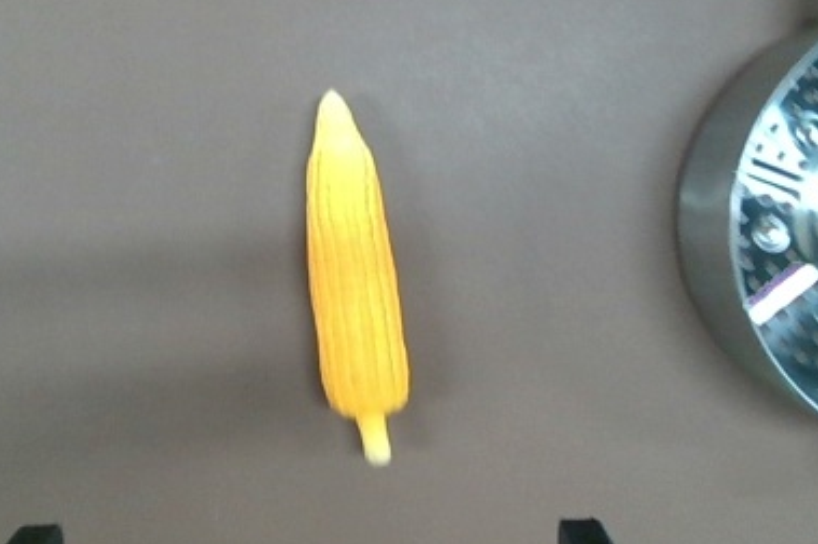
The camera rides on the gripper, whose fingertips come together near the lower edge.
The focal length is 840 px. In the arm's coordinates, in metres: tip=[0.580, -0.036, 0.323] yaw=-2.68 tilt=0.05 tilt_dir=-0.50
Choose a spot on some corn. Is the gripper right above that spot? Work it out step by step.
Corn: at (361, 355)
Going straight down, the gripper lands at: (360, 300)
Error right in the image ≈ 0.000 m
Error up in the image ≈ -0.029 m
Image right, in the arm's axes = (cos(yaw), sin(yaw)) = (cos(-2.68), sin(-2.68)) = (-0.895, -0.445)
Image up, in the arm's axes = (-sin(yaw), cos(yaw)) = (0.445, -0.895)
Move = error right · image right + error up · image up = 0.000 · (-0.895, -0.445) + (-0.029) · (0.445, -0.895) = (-0.013, 0.026) m
New position = tip + move = (0.580, -0.036) + (-0.013, 0.026) = (0.567, -0.010) m
Length of the move = √((-0.013)² + 0.026²) = 0.029 m
Lined up (within 0.02 m)? 0.029 ≥ 0.02, so no
